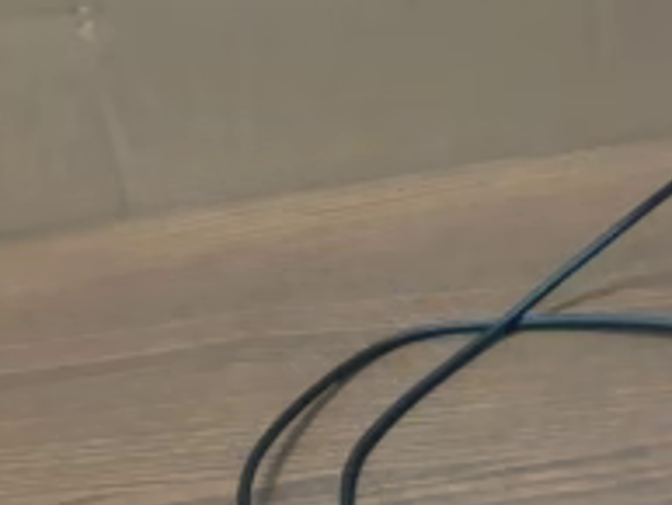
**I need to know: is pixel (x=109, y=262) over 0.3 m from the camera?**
yes

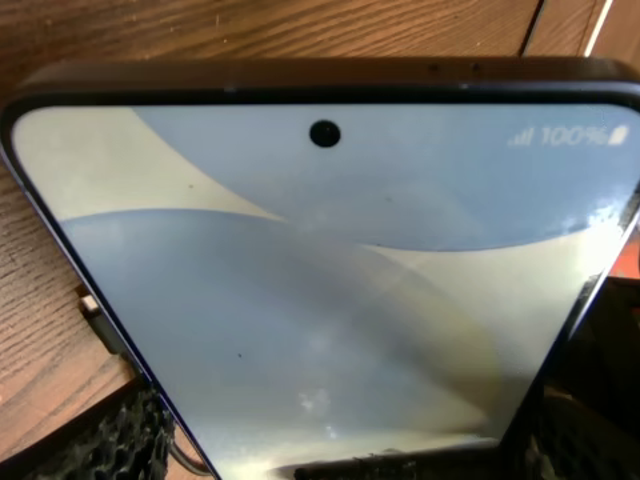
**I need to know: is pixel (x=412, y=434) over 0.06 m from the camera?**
yes

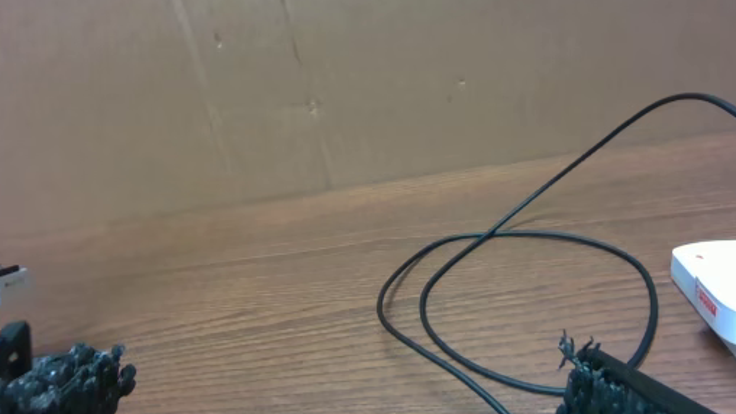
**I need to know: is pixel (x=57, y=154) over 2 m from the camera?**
no

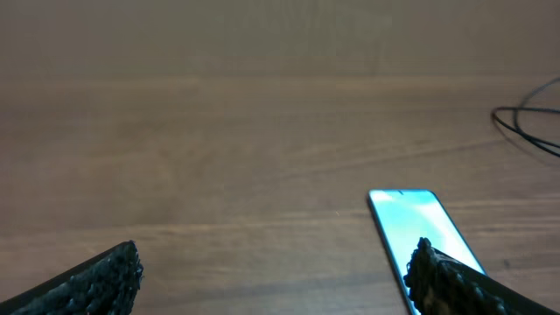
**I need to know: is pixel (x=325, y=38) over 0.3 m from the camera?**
yes

